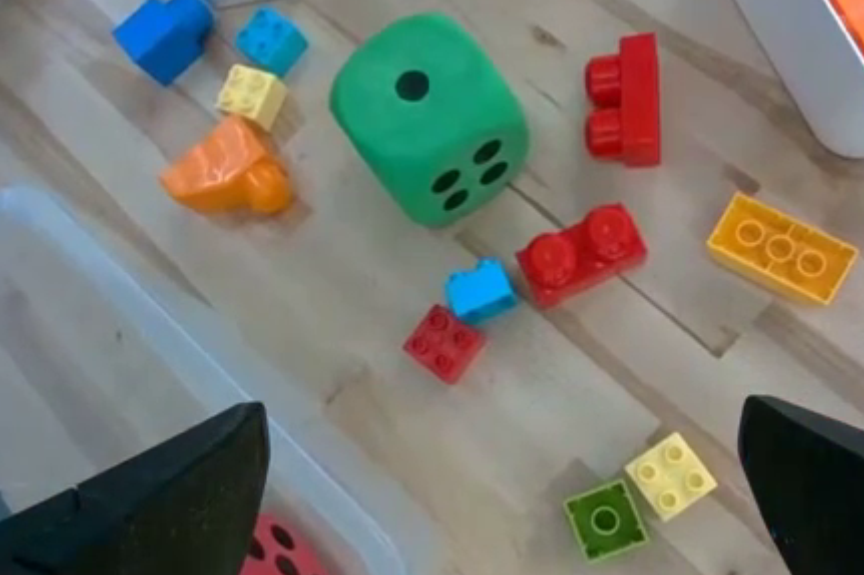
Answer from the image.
Align with the green die at pixel (427, 119): left or right? Reply in plain English.
Pretty sure it's left.
In the direction the gripper is pointing, how far off is the green die at pixel (427, 119) (cm)? Reply in plain English.
Something like 23.2 cm.
